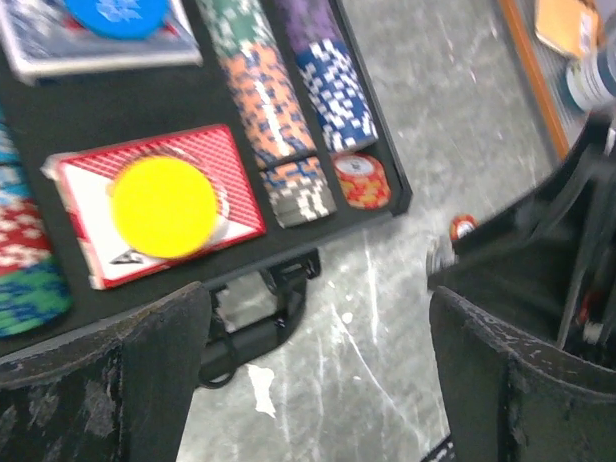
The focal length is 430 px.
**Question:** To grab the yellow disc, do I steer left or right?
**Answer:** Left.

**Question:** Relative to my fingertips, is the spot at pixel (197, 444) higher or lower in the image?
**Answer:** Lower.

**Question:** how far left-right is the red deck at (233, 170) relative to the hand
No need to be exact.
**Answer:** 5 cm left.

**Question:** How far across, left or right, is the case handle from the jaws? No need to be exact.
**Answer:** 4 cm left.

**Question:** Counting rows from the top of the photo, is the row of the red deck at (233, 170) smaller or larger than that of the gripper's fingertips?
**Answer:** Smaller.

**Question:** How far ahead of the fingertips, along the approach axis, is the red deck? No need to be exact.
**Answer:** 10 cm.

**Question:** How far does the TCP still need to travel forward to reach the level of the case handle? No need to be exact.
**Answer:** 5 cm.

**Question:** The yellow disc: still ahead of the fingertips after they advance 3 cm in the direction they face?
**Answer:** Yep.

